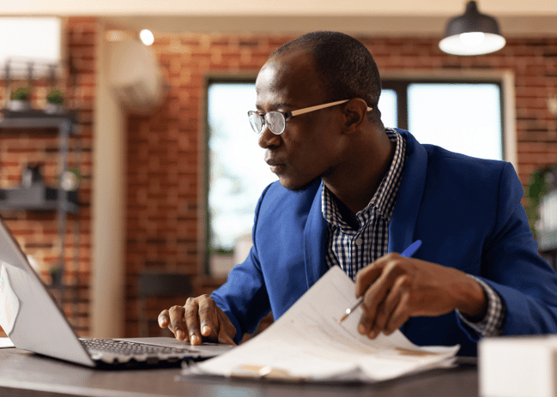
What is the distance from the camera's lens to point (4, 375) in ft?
2.04

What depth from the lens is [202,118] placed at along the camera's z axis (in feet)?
16.7

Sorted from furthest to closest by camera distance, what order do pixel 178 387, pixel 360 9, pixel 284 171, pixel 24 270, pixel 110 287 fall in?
pixel 110 287 > pixel 360 9 > pixel 284 171 > pixel 24 270 > pixel 178 387

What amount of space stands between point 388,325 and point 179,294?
168 inches

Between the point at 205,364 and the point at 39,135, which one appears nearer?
the point at 205,364

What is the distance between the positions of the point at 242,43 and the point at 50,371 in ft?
15.5

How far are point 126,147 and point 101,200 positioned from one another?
83 centimetres

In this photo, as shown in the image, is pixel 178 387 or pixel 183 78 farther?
pixel 183 78

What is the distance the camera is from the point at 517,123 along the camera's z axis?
508 centimetres

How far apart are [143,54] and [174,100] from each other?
81cm

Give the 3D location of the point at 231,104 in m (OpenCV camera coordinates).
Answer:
(-0.42, -0.84, 5.18)

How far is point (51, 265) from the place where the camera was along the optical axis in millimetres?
4082

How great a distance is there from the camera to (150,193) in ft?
16.6

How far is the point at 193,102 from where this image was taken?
5094 mm

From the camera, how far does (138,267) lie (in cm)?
499

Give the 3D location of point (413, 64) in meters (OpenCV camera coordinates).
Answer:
(1.19, -1.18, 5.13)

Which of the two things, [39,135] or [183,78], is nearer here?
[39,135]

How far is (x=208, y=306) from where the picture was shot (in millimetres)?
1055

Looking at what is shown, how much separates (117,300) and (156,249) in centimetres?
54

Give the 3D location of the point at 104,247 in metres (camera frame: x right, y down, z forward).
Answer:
(-1.32, 0.37, 4.41)

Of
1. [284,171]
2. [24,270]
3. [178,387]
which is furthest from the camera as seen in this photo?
[284,171]

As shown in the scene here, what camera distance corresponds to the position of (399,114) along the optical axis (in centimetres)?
514

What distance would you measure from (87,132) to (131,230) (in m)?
1.11
